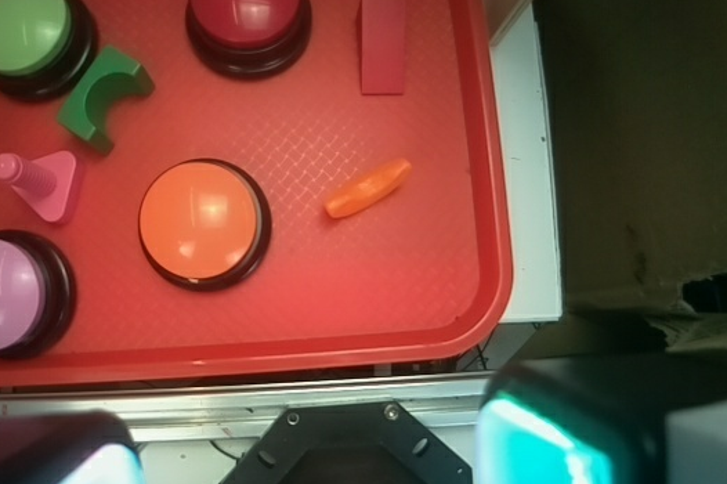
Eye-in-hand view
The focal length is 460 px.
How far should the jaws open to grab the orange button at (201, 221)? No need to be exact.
About 8 cm across.
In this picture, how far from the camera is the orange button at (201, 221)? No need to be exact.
The depth is 28 cm.
